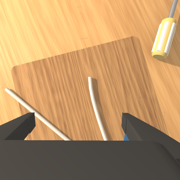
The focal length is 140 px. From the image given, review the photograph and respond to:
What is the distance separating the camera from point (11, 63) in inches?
9.34

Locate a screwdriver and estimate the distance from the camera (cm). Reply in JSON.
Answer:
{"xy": [165, 35], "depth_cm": 23.0}

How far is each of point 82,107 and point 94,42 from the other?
0.380ft

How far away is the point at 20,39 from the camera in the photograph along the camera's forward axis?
242 mm

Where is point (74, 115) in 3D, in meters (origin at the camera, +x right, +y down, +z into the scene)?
(-0.026, 0.042, 0.235)

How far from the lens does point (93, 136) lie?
234 millimetres

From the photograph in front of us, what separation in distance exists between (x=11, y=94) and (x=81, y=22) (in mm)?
171

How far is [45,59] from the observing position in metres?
0.24

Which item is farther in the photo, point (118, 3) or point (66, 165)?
point (118, 3)

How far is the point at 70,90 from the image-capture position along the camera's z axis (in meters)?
0.24

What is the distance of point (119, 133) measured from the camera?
23.6cm

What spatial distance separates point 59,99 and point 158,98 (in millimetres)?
169

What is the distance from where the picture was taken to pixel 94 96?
9.21 inches

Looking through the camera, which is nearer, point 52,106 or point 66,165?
point 66,165

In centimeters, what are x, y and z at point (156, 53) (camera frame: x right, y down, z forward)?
(10.8, -5.9, 23.1)

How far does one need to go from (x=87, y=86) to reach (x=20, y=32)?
148 mm

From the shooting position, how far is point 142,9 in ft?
0.84
